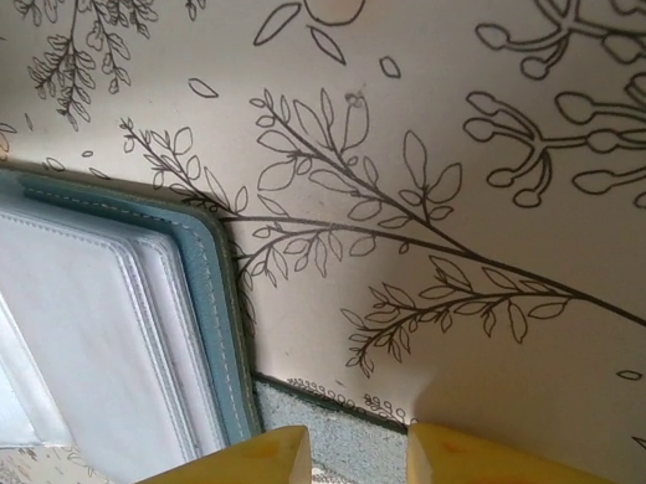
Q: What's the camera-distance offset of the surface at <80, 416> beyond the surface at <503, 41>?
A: Roughly 3.6 inches
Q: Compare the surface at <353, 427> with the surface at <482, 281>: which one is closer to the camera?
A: The surface at <482, 281>
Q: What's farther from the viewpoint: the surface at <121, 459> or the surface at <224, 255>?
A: The surface at <121, 459>
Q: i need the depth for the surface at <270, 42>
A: Roughly 2.7 inches
